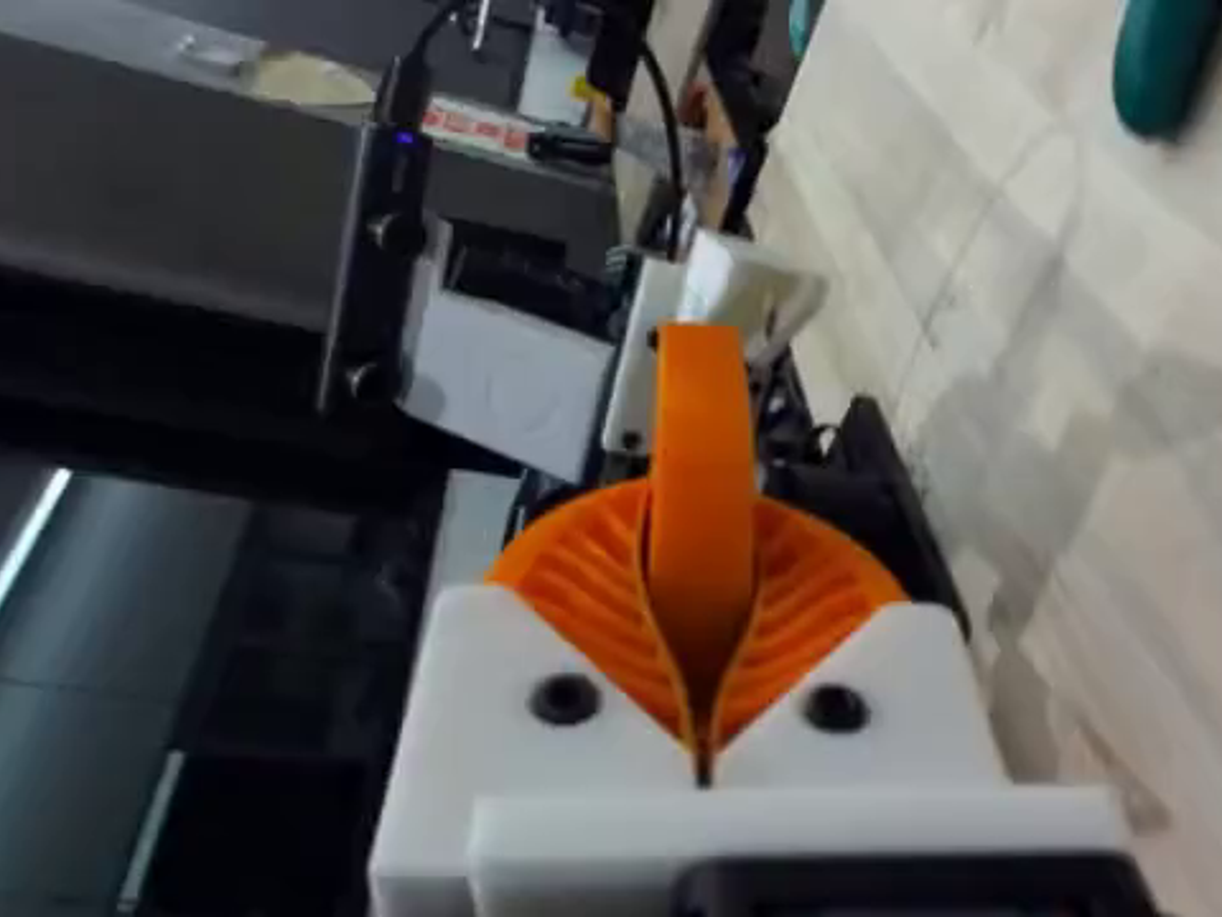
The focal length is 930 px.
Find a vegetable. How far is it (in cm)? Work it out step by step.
Position in the image: (1167, 59)
Edge pixels: (1113, 55), (1205, 73)
Apparent size = sqrt((1205 - 1113)^2 + (73 - 55)^2) = 94 px
Physical size: about 3.4 cm
Distance = focal length * physical size / apparent size = 930 * 3.4 / 94 = 33.6 cm
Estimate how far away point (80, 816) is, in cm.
256.3
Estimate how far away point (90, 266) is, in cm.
320.4
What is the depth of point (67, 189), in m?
3.018
